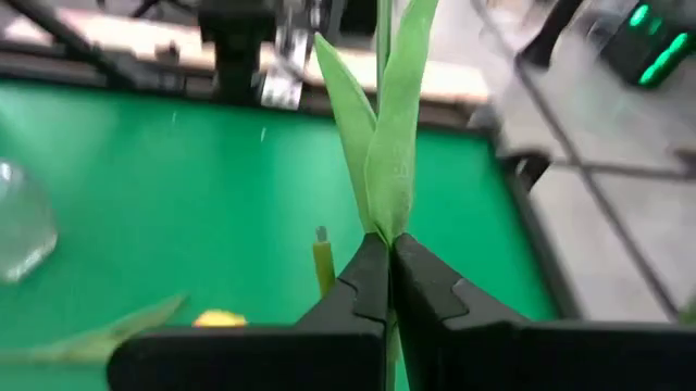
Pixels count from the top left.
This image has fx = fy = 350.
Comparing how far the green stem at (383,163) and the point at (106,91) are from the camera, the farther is the point at (106,91).
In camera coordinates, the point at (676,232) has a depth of 172.0 cm.
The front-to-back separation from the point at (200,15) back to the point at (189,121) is 7.1 cm.
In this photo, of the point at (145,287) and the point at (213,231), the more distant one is the point at (213,231).
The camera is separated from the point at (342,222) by 38.8 cm.
